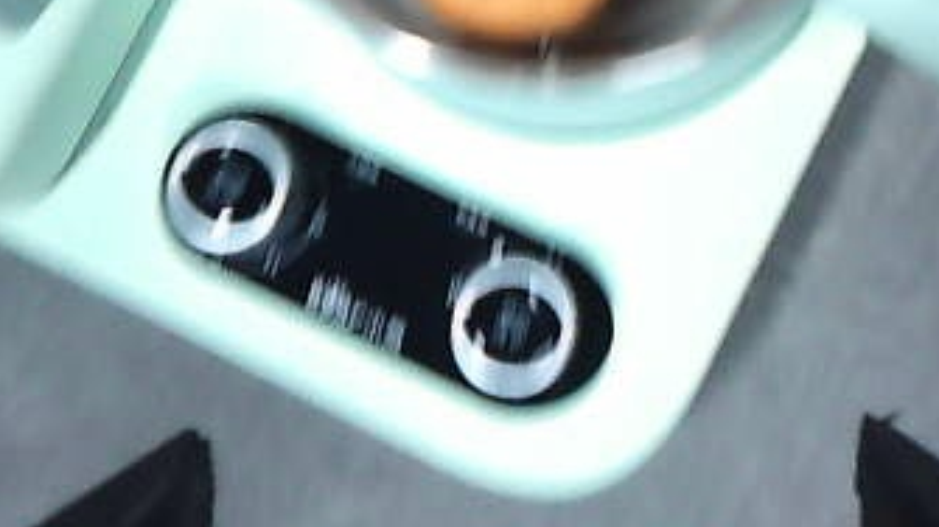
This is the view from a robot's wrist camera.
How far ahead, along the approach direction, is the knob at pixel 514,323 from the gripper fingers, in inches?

Approx. 7.4 inches

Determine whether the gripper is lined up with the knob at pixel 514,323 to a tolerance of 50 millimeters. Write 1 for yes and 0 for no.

0

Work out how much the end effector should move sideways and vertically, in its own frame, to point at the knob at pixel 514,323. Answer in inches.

0.2 inches to the left, 3.3 inches down

